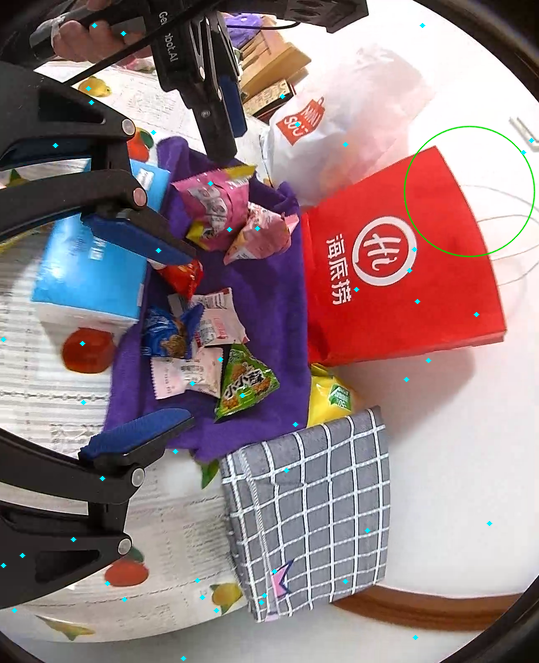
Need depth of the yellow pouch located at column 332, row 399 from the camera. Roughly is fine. Maybe 32 cm.
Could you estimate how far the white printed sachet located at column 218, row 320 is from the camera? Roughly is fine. 26 cm or so.
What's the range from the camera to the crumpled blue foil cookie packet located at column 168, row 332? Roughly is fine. Somewhere near 21 cm.
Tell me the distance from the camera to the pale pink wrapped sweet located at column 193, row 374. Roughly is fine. Its depth is about 23 cm.
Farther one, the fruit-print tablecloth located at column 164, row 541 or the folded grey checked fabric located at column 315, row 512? The folded grey checked fabric is deeper.
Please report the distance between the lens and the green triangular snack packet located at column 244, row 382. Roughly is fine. That's 24 cm.
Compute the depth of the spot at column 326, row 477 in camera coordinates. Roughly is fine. Approximately 28 cm.
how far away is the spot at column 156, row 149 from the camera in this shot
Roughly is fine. Around 25 cm.
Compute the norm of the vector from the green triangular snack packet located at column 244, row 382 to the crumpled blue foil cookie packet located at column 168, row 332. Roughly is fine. Roughly 9 cm in a straight line.
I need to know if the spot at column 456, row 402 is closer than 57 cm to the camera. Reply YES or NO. YES.
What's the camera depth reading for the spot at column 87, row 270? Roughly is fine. 15 cm or so.
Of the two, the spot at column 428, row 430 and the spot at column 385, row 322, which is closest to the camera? Looks like the spot at column 385, row 322.
